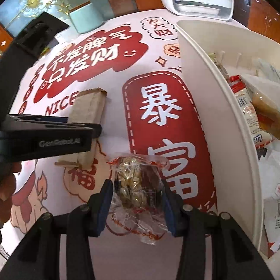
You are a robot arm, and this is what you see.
Say the depth of the packet at <137, 185>. Report lengths in cm. Answer in a sentence. I'd say 9.8 centimetres.
Say the depth of pixel <139, 104>. Report lengths in cm. Answer in a sentence. I'd say 17.8 centimetres.
Say the depth of the bin at <221, 112>. Report lengths in cm. Answer in a sentence. I'd say 8.2 centimetres.
Say the depth of pixel <198, 96>. Report lengths in cm. Answer in a sentence. I'd say 13.1 centimetres.
Say the depth of pixel <220, 136>. Report lengths in cm. Answer in a sentence. I'd say 9.3 centimetres.
Say the depth of pixel <53, 141>. Report lengths in cm. Answer in a sentence. I'd say 7.3 centimetres.
pixel <58, 180> or pixel <34, 80> nearer to camera
Tell me briefly. Pixel <58, 180>, it seems.
